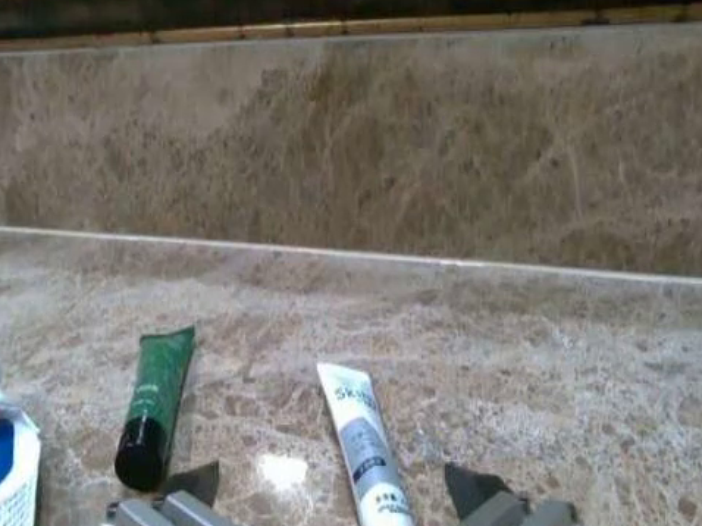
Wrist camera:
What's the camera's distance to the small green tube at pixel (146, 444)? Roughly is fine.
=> 24 cm
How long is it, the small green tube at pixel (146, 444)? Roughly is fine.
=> 9 cm
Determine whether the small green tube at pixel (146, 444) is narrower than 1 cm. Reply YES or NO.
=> NO
